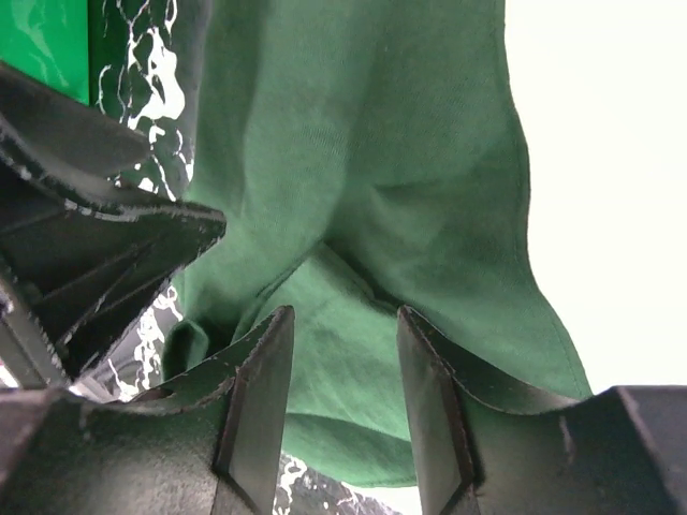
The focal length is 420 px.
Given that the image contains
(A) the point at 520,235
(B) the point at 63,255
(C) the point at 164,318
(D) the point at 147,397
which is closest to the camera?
(D) the point at 147,397

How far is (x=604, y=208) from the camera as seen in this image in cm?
13.3

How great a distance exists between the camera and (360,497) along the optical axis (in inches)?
10.01

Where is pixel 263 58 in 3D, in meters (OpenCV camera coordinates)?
(-0.029, -0.070, 0.144)

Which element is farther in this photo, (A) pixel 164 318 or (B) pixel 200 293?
(A) pixel 164 318

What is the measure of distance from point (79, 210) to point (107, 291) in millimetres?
37

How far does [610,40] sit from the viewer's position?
0.388 ft

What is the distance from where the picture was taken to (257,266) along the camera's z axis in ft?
0.650

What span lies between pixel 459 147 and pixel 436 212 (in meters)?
0.023

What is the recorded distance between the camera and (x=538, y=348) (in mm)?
144

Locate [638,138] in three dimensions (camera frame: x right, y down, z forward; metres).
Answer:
(0.085, -0.036, 0.122)

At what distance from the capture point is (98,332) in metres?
0.132

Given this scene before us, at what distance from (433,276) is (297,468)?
189 millimetres

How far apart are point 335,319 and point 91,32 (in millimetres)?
194

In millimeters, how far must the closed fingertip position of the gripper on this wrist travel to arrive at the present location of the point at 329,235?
39

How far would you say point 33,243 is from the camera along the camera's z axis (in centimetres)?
9.9

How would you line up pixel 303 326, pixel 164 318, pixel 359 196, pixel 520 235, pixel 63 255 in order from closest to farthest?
pixel 63 255, pixel 520 235, pixel 359 196, pixel 303 326, pixel 164 318

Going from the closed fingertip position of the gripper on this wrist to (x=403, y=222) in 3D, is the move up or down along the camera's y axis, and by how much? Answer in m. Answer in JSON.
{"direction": "up", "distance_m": 0.034}

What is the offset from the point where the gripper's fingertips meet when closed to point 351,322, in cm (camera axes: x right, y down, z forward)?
(0.3, 0.6, 3.0)

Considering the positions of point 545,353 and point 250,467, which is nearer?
point 250,467

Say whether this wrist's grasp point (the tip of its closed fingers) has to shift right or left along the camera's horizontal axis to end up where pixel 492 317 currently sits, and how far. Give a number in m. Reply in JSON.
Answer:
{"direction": "right", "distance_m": 0.052}

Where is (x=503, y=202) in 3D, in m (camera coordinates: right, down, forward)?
(0.049, -0.019, 0.133)

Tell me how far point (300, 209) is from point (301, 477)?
195 millimetres

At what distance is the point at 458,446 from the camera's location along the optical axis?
64mm

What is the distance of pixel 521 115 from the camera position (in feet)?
0.446

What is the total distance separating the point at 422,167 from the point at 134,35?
16.2cm

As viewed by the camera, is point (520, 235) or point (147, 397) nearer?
point (147, 397)
